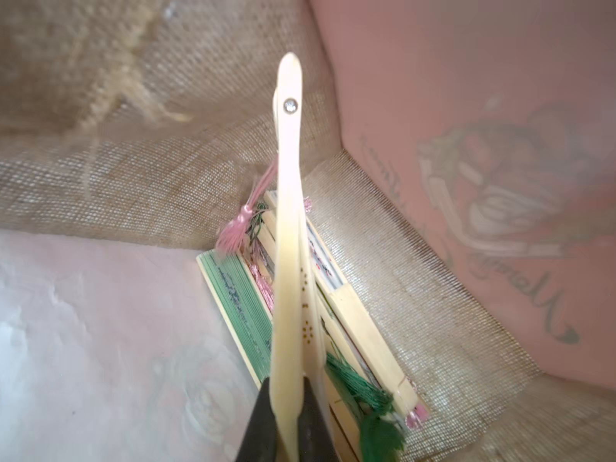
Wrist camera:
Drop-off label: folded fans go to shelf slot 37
Input: What distance is there between the spot at x=241, y=299 and the pink tassel near x=239, y=223? A rough figure will do. Reply in plain English.
Output: My estimate is 7 centimetres.
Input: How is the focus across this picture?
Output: The image is somewhat soft, with the nearby fabric at the upper left looking blurry.
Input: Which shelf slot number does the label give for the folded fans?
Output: The label gives shelf slot 37 for the folded fans.
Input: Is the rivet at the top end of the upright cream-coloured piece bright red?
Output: No, it's silver-coloured
Input: Does the camera see the spot at x=128, y=369 at a greater distance than the spot at x=241, y=299? Write 1 for yes and 0 for no.
Output: 0
Input: camera to the green tassel near x=360, y=388 distance pls
A rough figure will do. Reply in plain English.
Output: That's 23 centimetres.
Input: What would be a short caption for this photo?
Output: Folded fans inside a burlap-lined container
